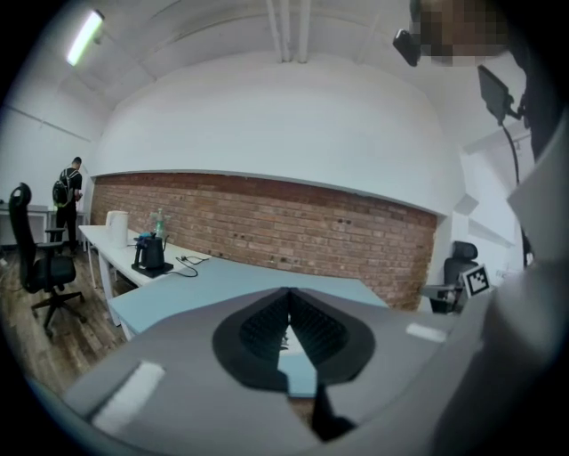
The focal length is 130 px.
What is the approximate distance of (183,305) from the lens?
1.264ft

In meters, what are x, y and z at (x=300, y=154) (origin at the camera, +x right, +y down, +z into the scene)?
(0.090, -0.465, 0.851)

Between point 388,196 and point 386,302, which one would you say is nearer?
point 388,196

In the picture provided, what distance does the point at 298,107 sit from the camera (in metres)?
0.853

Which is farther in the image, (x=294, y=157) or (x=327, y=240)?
(x=327, y=240)

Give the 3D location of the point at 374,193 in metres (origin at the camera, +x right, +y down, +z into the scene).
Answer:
(0.617, -0.206, 0.834)

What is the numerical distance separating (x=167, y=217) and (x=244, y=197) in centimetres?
79.9

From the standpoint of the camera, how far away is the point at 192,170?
89.6cm

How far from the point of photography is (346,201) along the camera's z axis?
0.972 m

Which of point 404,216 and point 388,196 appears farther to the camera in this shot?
point 404,216

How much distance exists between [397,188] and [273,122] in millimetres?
1054

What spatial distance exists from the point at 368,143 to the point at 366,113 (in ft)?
1.049

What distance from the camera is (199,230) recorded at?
100.0 centimetres

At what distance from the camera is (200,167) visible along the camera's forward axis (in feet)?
2.871

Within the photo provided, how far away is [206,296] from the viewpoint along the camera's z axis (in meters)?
0.487

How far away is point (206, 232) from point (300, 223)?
760 mm

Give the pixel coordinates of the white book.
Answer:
[284,337]

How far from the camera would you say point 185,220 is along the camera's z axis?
100.6cm
